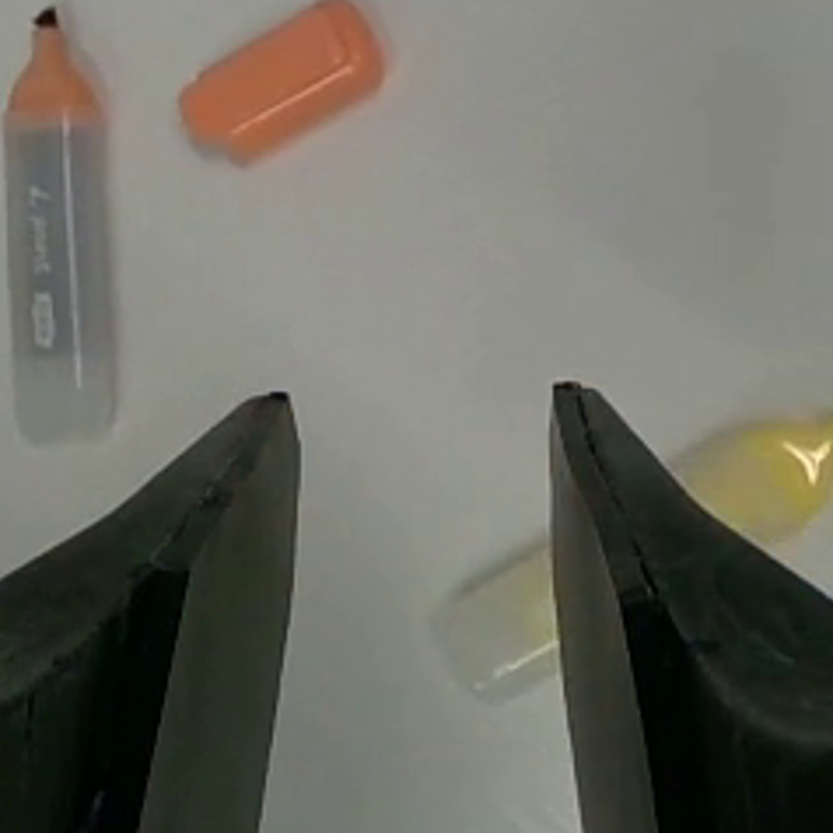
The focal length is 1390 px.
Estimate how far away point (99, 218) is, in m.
0.329
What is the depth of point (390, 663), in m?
0.304
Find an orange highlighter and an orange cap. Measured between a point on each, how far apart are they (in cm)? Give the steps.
Orange highlighter: at (54, 120), depth ≈ 32.8 cm
Orange cap: at (316, 61), depth ≈ 30.8 cm
Offset across the image ≈ 6.5 cm
Depth offset = 32.8 − 30.8 = 2.0 cm
Total distance = √(offset across the image² + depth offset²) = √(6.5² + 2.0²) = 6.8 cm
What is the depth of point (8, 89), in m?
0.342
